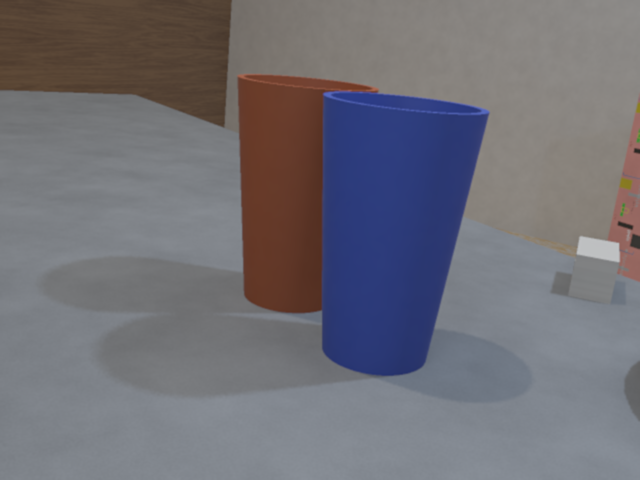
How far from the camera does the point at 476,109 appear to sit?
11.41 inches

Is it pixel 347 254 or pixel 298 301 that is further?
pixel 298 301

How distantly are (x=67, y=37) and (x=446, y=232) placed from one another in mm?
3516

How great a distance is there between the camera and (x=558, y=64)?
10.888 ft

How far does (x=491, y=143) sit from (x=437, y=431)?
3454 millimetres

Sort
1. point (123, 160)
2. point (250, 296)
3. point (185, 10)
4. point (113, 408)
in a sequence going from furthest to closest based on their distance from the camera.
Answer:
1. point (185, 10)
2. point (123, 160)
3. point (250, 296)
4. point (113, 408)

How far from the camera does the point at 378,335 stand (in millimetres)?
286

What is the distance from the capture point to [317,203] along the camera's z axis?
32.9 centimetres

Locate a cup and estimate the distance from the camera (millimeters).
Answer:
(283, 188), 325 millimeters

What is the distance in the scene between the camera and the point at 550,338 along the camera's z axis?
1.145 feet

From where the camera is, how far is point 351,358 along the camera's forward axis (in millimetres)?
294

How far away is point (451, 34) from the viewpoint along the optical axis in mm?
3577

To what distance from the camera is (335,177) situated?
277mm

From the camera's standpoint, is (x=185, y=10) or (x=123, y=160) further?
(x=185, y=10)

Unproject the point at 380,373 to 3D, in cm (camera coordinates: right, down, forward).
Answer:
(2.5, 5.5, 29.3)

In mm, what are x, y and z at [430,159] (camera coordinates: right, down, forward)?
(40, -29, 260)

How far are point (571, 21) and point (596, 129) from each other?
50.5 centimetres

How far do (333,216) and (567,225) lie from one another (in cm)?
336.6
